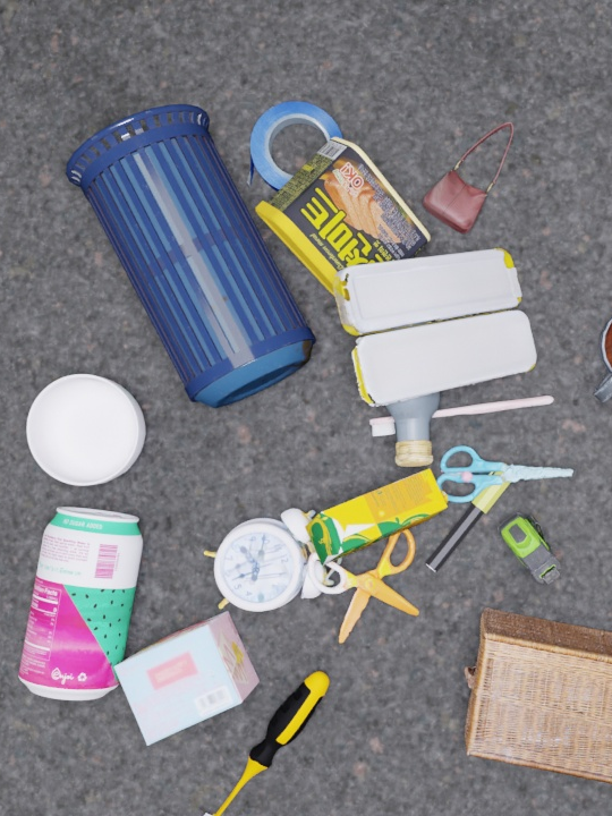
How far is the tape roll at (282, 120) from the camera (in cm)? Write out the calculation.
Edge pixels: (257, 174), (328, 113)
Real size across the line of sight ≈ 9.2 cm
Apparent size = √((328 − 257)² + (174 − 113)²) = 94 px
Focal length ≈ 1040 px
Depth = focal length × real size ÷ apparent size = 1040 × 9.2 ÷ 94 = 101.8 cm
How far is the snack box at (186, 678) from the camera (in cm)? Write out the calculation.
Edge pixels: (128, 703), (246, 649)
Real size across the line of sight ≈ 11.9 cm
Apparent size = √((246 − 128)² + (703 − 649)²) = 130 px
Depth = focal length × real size ÷ apparent size = 1040 × 11.9 ÷ 130 = 95.2 cm
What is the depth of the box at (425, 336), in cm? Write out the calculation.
Edge pixels: (353, 359), (528, 318)
Real size across the line of sight ≈ 16.5 cm
Apparent size = √((528 − 353)² + (359 − 318)²) = 180 px
Depth = focal length × real size ÷ apparent size = 1040 × 16.5 ÷ 180 = 95.3 cm
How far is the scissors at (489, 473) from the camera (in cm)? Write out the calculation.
Edge pixels: (447, 500), (573, 469)
Real size across the line of sight ≈ 12.4 cm
Apparent size = √((573 − 447)² + (500 − 469)²) = 130 px
Depth = focal length × real size ÷ apparent size = 1040 × 12.4 ÷ 130 = 99.2 cm
